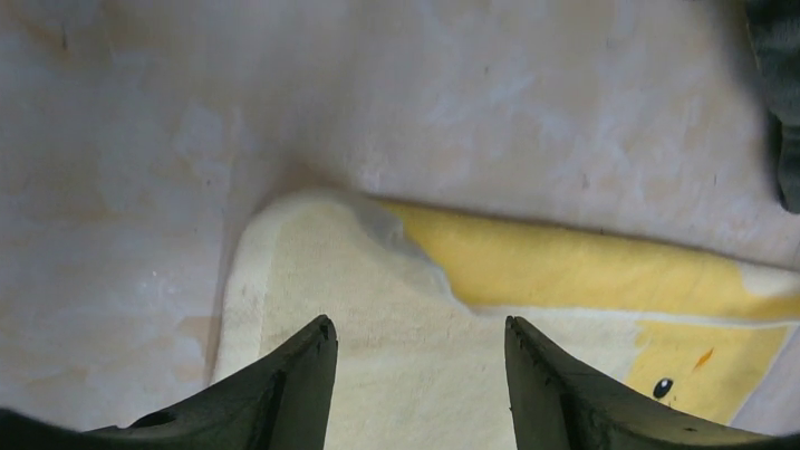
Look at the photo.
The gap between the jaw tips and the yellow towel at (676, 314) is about 245 millimetres.
